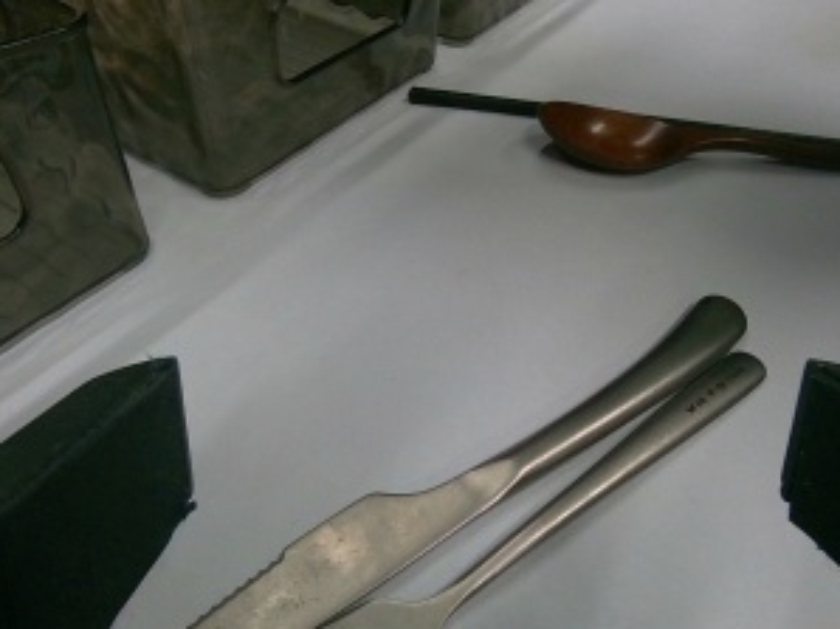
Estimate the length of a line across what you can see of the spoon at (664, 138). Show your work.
True size ≈ 2.3 cm
Edge pixels: (661, 169), (667, 118)
Apparent size = sqrt((667 - 661)^2 + (169 - 118)^2) = 51 px
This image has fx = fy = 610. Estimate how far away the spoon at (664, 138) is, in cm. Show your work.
Distance from the camera = focal length * true size / apparent size = 610 * 2.3 / 51 = 27.5 cm
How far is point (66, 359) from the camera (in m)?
0.179
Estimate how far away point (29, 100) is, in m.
0.155
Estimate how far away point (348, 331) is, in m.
0.194
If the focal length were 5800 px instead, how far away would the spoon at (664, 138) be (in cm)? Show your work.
Distance from the camera = focal length * true size / apparent size = 5800 * 2.3 / 51 = 261.6 cm
